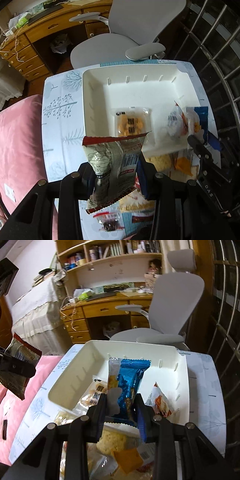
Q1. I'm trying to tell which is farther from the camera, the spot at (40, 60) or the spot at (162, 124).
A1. the spot at (40, 60)

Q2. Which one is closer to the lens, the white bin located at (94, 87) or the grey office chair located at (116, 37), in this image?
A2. the white bin

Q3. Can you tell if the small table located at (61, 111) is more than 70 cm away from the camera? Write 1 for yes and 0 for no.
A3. 0

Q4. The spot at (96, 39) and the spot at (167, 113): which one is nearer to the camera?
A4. the spot at (167, 113)

